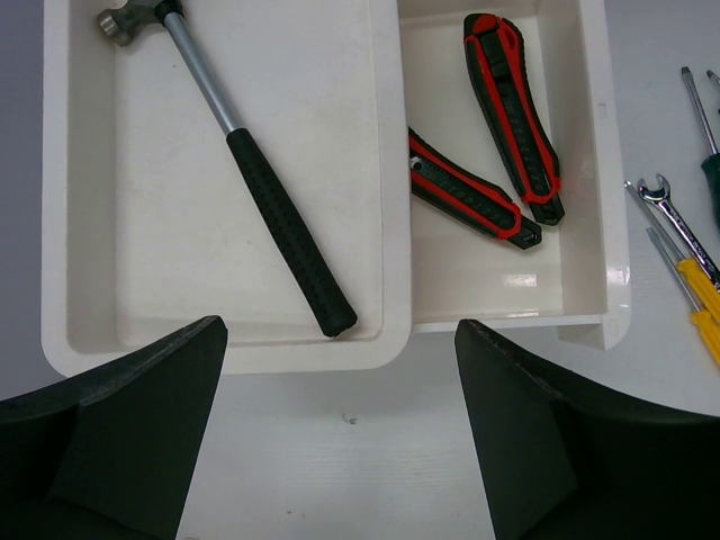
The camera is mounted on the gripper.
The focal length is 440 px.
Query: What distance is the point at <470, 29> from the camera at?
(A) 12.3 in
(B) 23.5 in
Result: A
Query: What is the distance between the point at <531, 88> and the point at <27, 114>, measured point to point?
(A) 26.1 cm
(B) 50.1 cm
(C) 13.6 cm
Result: B
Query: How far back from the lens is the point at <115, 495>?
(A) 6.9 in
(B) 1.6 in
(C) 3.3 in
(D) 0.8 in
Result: C
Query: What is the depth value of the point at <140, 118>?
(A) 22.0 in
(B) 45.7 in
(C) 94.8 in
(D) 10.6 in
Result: D
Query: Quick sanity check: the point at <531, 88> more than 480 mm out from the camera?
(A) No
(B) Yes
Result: A
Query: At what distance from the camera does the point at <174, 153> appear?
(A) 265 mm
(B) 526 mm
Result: A
